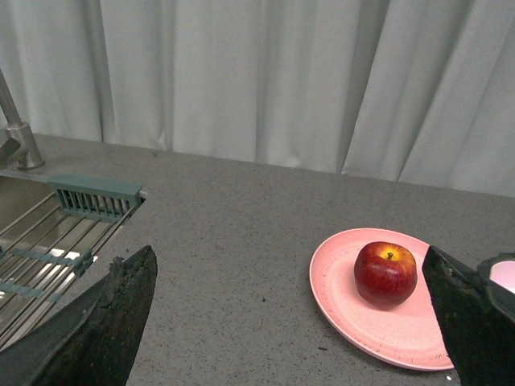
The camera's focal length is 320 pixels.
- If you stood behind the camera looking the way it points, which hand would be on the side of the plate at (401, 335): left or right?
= right
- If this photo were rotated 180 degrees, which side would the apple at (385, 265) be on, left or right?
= left
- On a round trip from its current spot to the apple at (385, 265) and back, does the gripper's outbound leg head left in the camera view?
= no
